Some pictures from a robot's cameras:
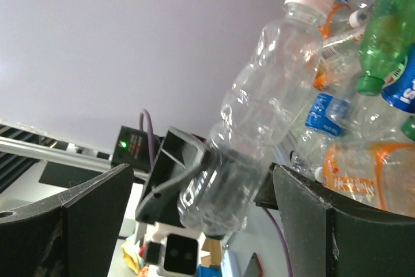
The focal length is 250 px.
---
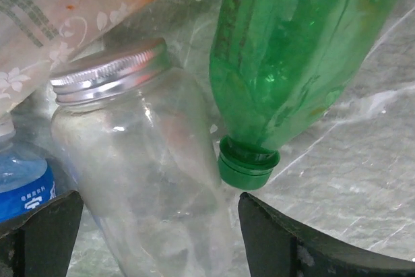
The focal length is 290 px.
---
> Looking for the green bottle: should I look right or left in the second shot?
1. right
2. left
1. right
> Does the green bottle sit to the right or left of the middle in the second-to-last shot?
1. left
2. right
2. right
